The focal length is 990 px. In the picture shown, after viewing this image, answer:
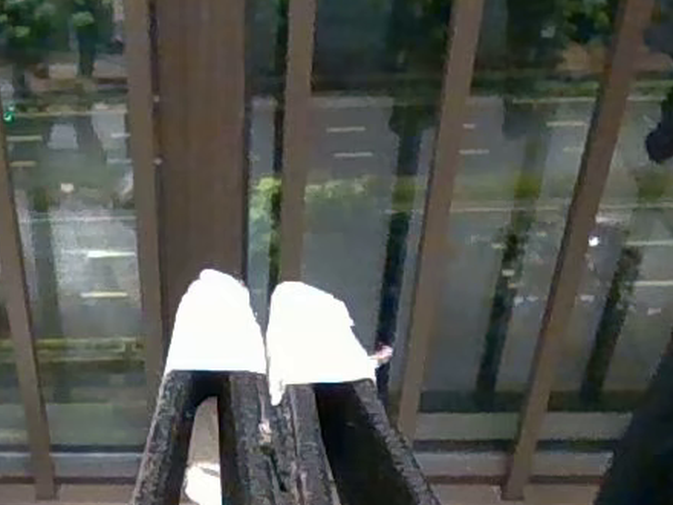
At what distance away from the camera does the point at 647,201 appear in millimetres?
921

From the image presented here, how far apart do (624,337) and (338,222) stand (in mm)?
318

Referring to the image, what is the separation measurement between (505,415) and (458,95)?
38.2 cm

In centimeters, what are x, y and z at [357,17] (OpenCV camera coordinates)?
(1.2, -17.6, 78.7)

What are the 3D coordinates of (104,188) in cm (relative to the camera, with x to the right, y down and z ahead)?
(-20.4, -5.6, 86.5)

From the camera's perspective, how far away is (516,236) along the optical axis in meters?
0.927

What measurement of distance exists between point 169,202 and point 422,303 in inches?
10.01

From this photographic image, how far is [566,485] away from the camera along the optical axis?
1120 mm

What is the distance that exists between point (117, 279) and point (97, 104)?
0.603ft

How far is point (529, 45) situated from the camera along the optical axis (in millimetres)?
818

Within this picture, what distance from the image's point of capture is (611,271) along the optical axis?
965 mm

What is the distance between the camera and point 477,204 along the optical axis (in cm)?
90.2

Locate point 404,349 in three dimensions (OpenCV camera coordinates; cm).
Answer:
(6.2, 9.4, 97.8)

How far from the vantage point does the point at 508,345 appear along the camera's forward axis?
100.9 cm

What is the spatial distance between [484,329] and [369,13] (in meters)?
0.347

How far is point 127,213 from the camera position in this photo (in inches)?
34.77

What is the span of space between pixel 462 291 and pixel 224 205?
0.796 ft

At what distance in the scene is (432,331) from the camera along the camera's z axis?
966mm
